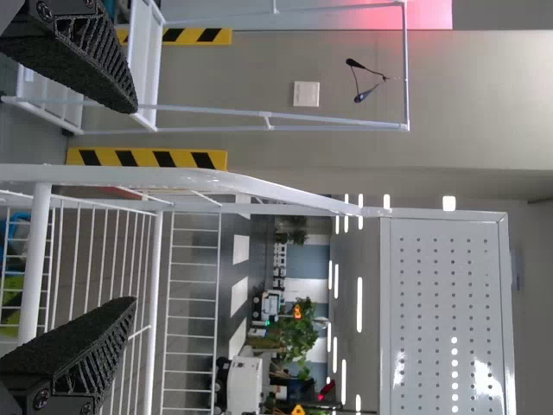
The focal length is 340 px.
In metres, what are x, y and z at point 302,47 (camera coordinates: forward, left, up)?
(1.643, -0.131, 0.764)

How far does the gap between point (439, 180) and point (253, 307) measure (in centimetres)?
796.2

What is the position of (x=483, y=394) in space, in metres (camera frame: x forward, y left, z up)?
(0.481, -0.297, -0.273)

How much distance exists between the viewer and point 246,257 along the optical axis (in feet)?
25.49

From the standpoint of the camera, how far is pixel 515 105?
152.7 centimetres

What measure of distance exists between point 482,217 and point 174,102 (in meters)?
1.49

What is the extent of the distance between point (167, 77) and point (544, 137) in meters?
1.77

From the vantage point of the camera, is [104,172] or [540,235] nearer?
[104,172]

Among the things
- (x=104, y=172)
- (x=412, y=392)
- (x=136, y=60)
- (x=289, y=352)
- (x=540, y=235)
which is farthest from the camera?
(x=289, y=352)

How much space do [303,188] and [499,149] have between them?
104.2cm

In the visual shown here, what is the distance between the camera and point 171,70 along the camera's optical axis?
5.476 ft

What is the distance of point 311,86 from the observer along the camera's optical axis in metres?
1.60

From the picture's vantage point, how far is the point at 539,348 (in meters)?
2.03

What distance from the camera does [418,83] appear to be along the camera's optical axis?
157.4cm

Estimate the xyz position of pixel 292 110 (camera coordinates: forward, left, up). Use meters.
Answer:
(1.601, -0.078, 0.443)

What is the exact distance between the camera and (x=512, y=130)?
4.967ft

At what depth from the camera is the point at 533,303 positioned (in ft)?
6.91

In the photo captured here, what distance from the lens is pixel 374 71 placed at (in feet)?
5.24

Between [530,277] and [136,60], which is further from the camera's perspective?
[530,277]

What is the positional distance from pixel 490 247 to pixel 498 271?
0.04 meters

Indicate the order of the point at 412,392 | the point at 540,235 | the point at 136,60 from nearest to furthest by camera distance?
the point at 412,392 < the point at 136,60 < the point at 540,235

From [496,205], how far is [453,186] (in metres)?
1.01

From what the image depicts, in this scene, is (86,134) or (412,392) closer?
(412,392)
